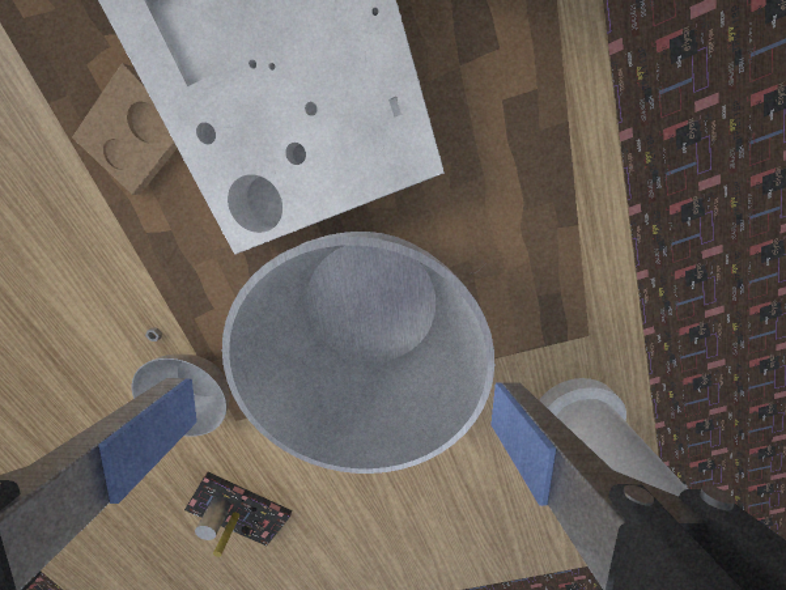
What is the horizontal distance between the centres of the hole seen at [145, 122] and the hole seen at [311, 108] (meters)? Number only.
0.148
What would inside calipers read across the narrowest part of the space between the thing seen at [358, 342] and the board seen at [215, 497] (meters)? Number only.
0.245
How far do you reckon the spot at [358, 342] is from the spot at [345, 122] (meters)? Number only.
0.202
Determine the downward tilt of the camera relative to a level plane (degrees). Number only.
71
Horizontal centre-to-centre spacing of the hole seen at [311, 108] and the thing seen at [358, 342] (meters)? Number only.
0.169
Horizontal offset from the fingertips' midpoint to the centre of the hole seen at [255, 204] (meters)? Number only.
0.107
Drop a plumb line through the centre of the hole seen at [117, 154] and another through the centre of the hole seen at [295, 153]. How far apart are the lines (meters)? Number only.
0.166
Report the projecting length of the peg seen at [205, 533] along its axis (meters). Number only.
0.040
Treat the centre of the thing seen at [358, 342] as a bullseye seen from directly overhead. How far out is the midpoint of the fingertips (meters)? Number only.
0.050
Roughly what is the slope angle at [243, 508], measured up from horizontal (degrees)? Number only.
2
